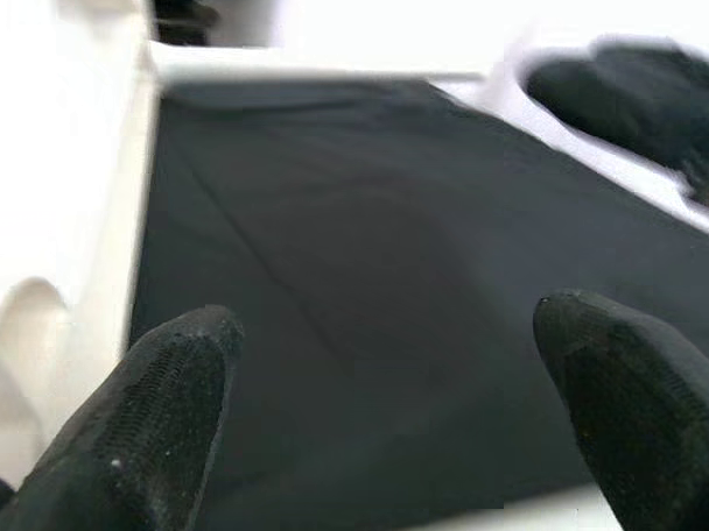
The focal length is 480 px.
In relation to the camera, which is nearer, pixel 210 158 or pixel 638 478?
pixel 638 478

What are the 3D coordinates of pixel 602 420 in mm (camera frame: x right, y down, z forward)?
(40, 25, 76)

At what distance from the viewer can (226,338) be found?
0.297ft

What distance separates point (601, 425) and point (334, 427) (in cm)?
16.8

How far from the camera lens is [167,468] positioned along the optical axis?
64 mm

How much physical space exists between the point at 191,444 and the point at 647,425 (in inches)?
2.61

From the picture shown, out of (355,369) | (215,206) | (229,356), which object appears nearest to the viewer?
(229,356)

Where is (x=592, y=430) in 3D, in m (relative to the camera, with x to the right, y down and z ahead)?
(0.039, 0.027, 0.078)

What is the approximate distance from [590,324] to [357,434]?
16.5cm

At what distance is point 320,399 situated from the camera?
0.784 ft

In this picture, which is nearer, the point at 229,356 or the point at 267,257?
the point at 229,356

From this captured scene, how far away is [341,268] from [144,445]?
0.900 feet

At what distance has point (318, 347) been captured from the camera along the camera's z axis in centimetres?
26.9

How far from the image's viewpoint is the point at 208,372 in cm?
8.0

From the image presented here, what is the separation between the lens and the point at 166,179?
0.381 m

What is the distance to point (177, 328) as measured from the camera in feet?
0.268

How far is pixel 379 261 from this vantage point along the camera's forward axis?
351 millimetres

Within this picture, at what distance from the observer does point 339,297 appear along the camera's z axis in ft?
1.012

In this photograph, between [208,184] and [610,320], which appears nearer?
[610,320]

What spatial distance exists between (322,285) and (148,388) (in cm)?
24.9

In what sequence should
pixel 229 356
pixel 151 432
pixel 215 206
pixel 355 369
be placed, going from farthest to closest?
pixel 215 206
pixel 355 369
pixel 229 356
pixel 151 432

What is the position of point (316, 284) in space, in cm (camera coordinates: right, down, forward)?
(-2.5, 1.3, 31.4)
